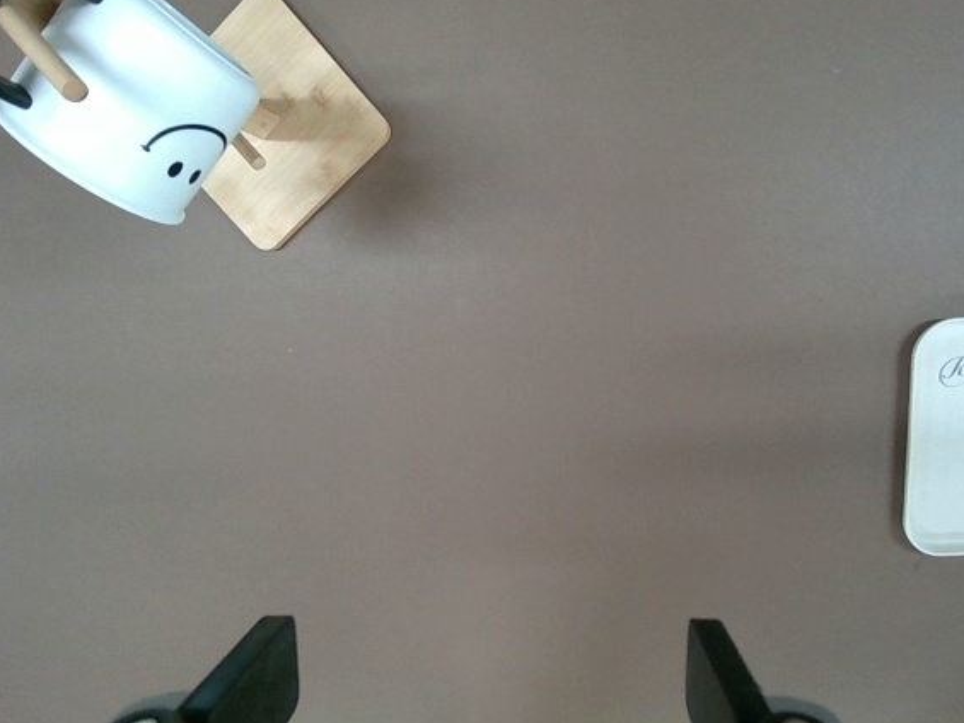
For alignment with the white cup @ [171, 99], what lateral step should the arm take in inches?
6.4 in left
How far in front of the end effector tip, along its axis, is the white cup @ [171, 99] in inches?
6.5 in
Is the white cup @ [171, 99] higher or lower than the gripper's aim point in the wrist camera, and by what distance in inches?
7.6 in up
